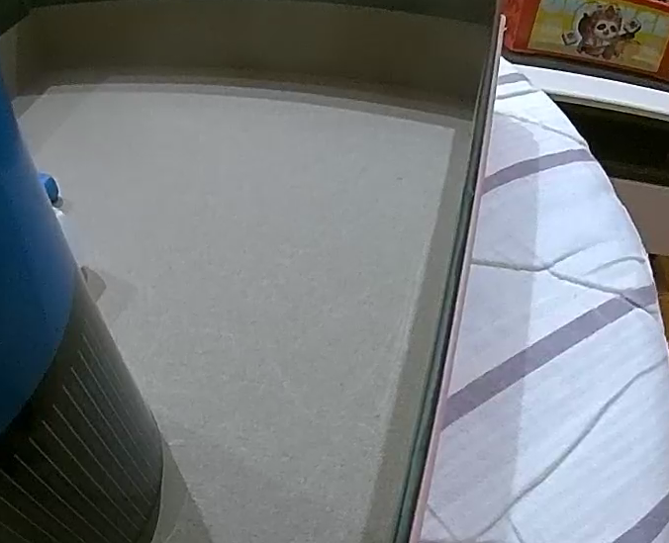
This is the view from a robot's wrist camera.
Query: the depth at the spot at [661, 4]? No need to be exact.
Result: 35 in
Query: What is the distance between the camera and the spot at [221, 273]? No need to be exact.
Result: 8 in
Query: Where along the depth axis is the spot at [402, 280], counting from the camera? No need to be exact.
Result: 8 in
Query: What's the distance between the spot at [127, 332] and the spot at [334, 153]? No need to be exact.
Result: 4 in
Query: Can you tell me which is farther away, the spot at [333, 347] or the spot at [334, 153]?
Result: the spot at [334, 153]
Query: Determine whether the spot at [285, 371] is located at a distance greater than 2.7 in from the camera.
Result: yes
